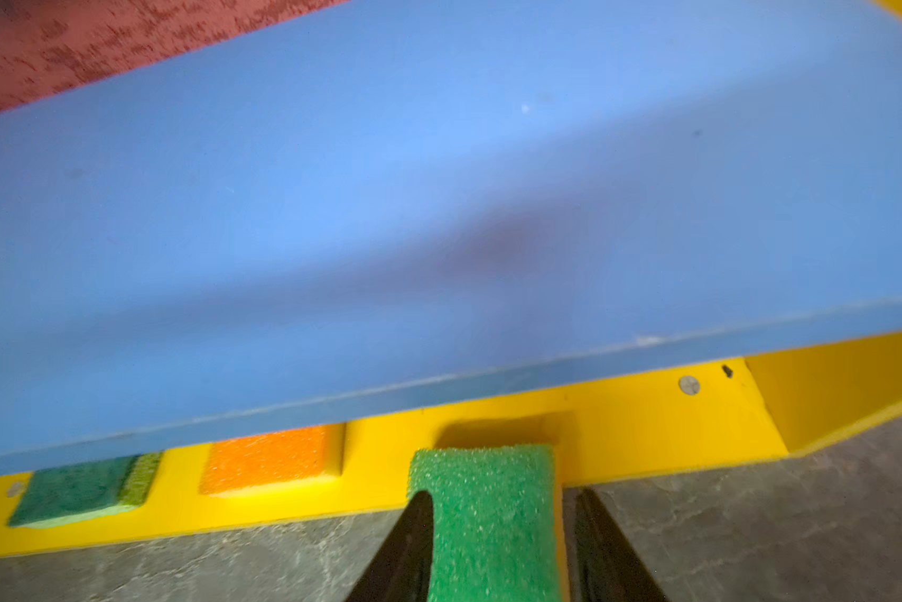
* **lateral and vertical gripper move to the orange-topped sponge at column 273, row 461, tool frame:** left: 0.11 m, down: 0.06 m
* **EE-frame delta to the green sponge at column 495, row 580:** right: 0.00 m, down: 0.07 m, forward: 0.02 m
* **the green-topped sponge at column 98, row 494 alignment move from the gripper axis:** left: 0.22 m, down: 0.09 m
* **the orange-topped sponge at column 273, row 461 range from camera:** 0.19 m
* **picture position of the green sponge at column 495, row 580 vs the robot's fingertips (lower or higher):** lower
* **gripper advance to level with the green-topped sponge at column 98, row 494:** 0.07 m
